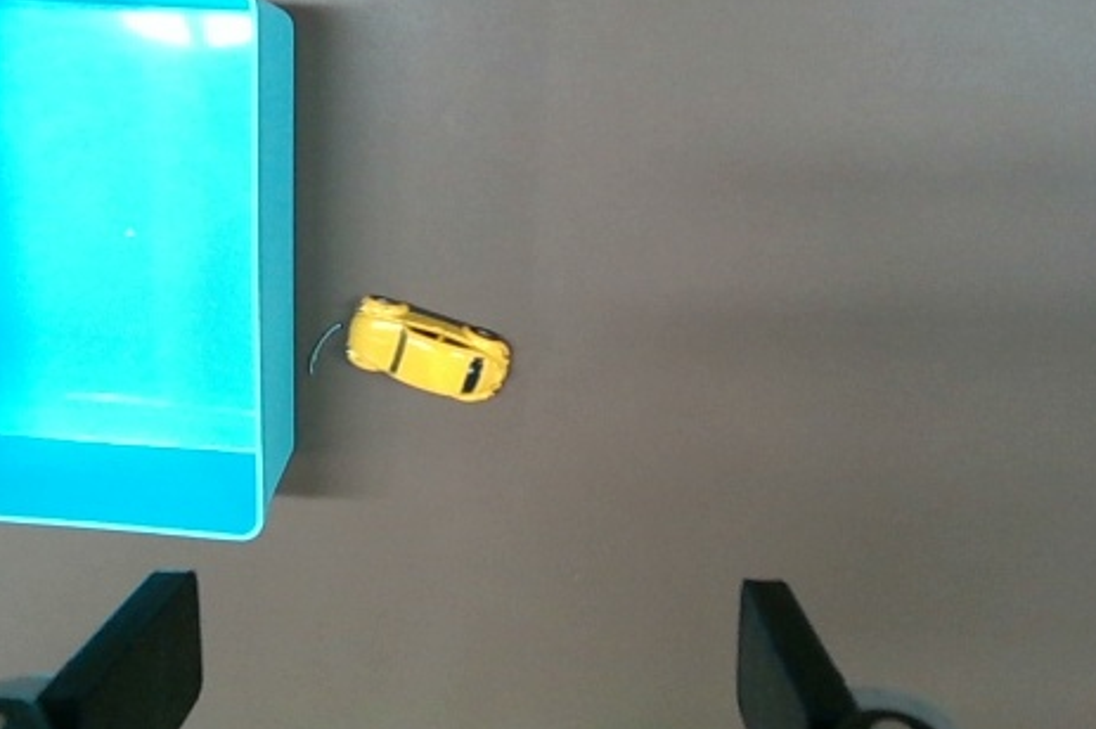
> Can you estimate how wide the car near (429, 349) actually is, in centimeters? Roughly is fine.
5 cm
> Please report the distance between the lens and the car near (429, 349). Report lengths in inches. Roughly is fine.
23 in
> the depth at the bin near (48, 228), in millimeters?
611 mm
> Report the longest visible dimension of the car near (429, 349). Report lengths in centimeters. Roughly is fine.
11 cm
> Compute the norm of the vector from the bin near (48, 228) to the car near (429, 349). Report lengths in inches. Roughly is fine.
11 in
